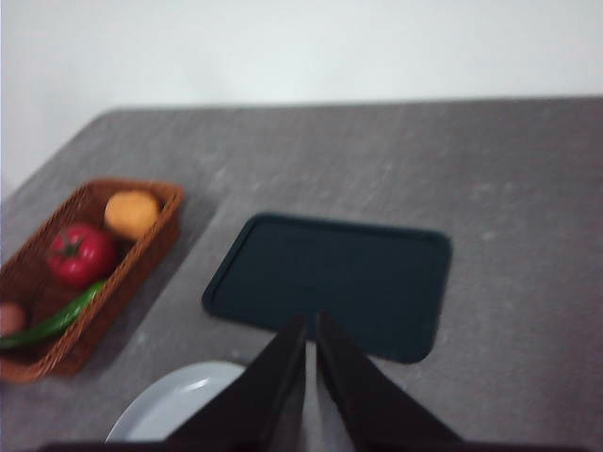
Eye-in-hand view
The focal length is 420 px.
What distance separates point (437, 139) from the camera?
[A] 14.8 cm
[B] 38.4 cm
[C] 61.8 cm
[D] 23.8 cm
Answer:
C
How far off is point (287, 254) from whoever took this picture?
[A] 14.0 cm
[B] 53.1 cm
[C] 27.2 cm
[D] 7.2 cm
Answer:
B
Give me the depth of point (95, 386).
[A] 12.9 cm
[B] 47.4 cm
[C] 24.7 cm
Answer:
B
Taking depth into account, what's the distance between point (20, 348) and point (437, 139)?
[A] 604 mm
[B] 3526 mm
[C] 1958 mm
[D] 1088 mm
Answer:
A
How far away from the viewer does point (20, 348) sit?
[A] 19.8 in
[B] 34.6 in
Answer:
A
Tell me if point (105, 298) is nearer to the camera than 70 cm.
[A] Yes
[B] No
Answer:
A
